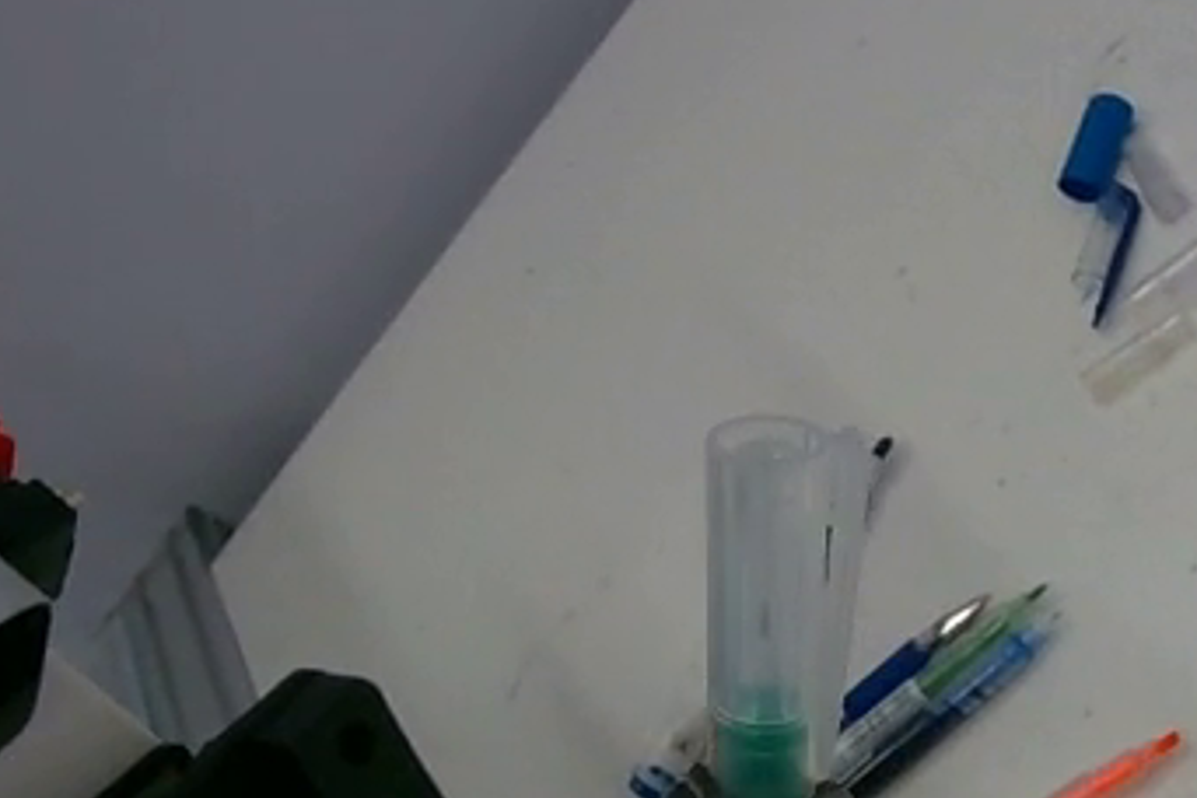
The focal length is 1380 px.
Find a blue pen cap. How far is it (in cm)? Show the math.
Pixel: (1100, 145)
Endpoints: (1077, 201), (1117, 97)
Apparent span = sqrt((1117 - 1077)^2 + (201 - 97)^2) = 111 px
Real span: about 3.4 cm
Distance = focal length * real span / apparent span = 1380 * 3.4 / 111 = 42.3 cm
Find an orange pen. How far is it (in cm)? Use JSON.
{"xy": [1083, 796], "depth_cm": 34.9}
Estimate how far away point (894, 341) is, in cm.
46.2
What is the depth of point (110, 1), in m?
0.598
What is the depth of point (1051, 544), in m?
0.390
